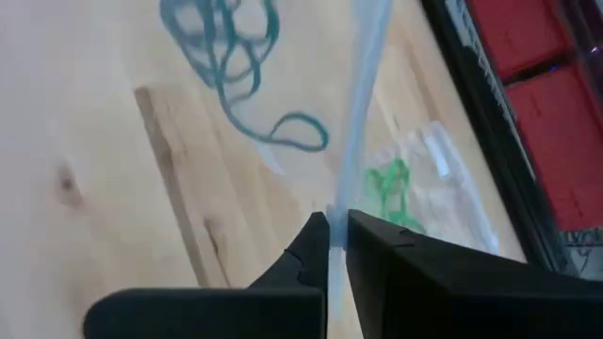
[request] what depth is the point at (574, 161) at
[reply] roughly 39 inches
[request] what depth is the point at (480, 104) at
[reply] roughly 15 inches
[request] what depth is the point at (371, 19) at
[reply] roughly 13 inches
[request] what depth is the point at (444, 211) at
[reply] roughly 13 inches
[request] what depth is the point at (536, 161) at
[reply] roughly 41 inches
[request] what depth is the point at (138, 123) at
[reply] roughly 8 inches
